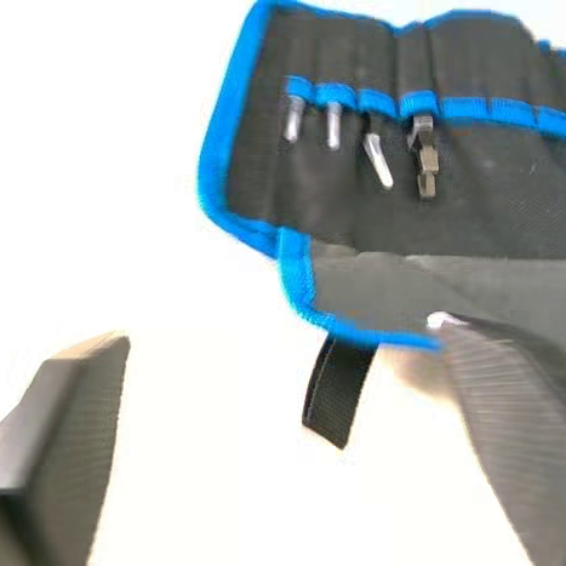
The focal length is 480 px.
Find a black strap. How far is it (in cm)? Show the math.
Pixel: (339, 372)
Endpoints: (309, 383), (358, 398)
Size in the image = √((358 - 309)² + (398 - 383)²) = 51 px
True size ≈ 1.5 cm
Depth = focal length · true size / size in the image = 480 · 1.5 / 51 = 14.1 cm
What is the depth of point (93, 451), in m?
0.078
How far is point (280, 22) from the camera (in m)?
0.225
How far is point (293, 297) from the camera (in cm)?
14.1
